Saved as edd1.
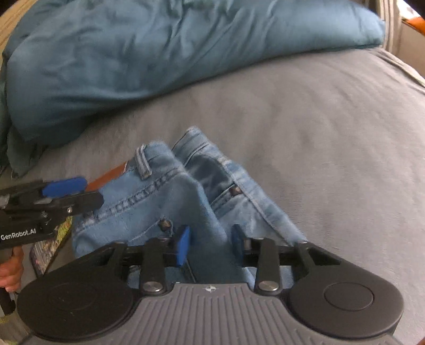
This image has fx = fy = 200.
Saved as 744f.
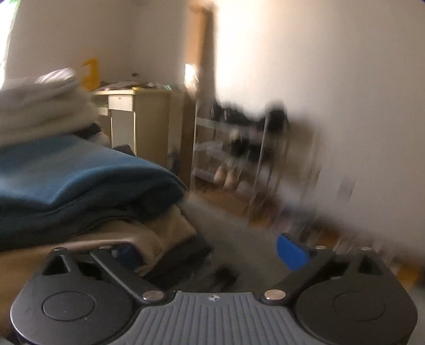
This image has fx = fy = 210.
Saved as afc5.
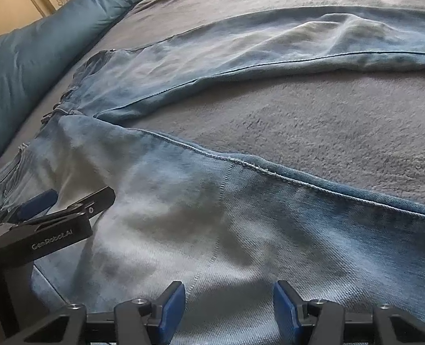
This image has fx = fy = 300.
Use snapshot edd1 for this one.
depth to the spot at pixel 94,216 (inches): 6.5
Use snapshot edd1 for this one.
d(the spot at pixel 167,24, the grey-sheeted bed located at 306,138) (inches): 12.9
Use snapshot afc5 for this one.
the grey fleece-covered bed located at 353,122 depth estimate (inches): 8.1
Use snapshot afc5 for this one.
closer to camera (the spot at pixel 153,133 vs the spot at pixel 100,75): spot at pixel 153,133
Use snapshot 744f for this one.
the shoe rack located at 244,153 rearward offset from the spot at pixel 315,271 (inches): 34.7
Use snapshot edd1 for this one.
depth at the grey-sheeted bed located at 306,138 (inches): 9.1
